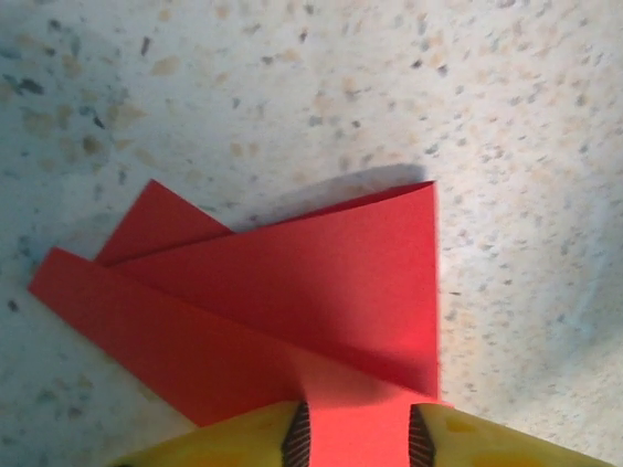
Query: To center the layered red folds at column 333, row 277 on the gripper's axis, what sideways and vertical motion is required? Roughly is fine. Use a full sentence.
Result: In the gripper frame, pointing the fingers straight at the layered red folds at column 333, row 277 calls for a shift of 6 millimetres left and 27 millimetres up.
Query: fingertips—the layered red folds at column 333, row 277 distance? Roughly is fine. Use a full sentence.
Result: Right now, the layered red folds at column 333, row 277 are 32 millimetres from the gripper tips.
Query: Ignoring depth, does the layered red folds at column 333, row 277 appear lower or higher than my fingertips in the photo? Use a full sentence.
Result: In the photo, the layered red folds at column 333, row 277 appears higher than the fingertips.
